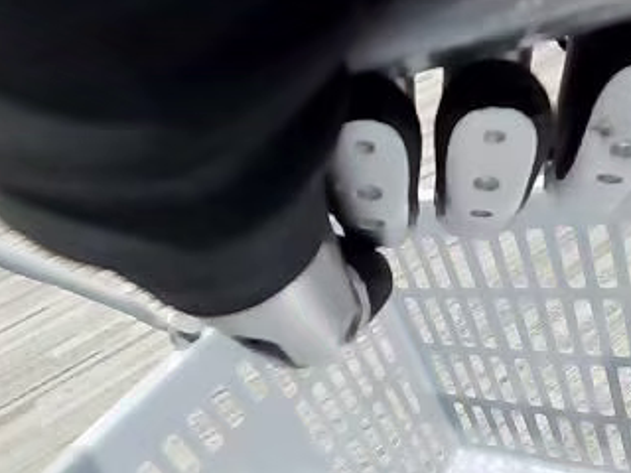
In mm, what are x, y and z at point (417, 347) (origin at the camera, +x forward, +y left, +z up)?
(357, -62, -68)

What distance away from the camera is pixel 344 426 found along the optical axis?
318mm

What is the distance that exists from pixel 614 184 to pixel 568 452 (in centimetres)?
28.4

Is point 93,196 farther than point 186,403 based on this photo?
No

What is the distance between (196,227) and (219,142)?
0.01 meters

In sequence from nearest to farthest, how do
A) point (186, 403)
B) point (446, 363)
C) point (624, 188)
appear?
1. point (624, 188)
2. point (186, 403)
3. point (446, 363)

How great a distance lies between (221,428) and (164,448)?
2.6 centimetres

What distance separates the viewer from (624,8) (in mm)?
60

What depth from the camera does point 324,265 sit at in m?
0.09

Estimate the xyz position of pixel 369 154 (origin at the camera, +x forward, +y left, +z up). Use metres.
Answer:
(0.085, -0.008, 0.012)

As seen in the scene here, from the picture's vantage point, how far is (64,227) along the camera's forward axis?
7.2 centimetres

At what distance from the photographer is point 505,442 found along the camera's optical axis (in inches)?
13.81

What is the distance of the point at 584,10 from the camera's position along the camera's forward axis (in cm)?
6.2

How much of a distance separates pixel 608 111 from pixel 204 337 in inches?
8.28

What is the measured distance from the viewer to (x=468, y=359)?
13.32 inches

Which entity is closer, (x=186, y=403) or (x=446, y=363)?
(x=186, y=403)

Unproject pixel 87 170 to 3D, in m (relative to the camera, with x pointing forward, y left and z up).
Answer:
(0.063, 0.023, 0.007)

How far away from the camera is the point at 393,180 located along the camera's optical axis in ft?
0.29

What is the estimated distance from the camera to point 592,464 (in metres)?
0.32

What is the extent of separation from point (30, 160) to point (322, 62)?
1.24 inches

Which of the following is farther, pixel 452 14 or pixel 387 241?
pixel 387 241

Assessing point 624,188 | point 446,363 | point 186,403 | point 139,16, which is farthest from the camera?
point 446,363

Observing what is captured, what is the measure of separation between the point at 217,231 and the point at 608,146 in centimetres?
5.7
